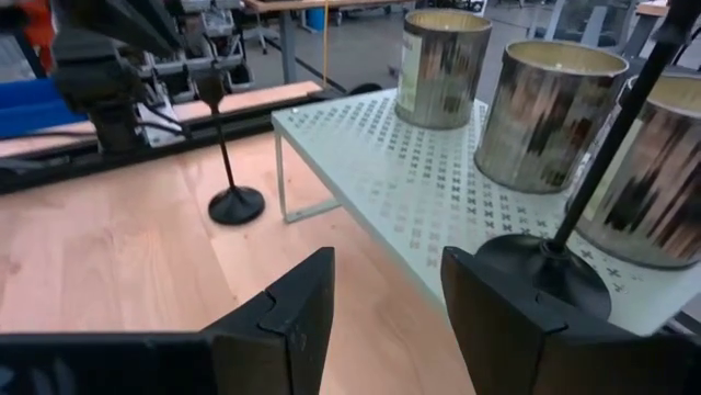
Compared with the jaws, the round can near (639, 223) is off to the right.
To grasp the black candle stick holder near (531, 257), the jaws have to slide right.
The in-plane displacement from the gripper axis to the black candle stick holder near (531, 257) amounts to 77 millimeters right and 31 millimeters down.
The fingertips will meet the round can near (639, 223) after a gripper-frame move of 147 millimeters right, 24 millimeters down and 82 millimeters forward.
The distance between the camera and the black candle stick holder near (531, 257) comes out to 174 millimeters.
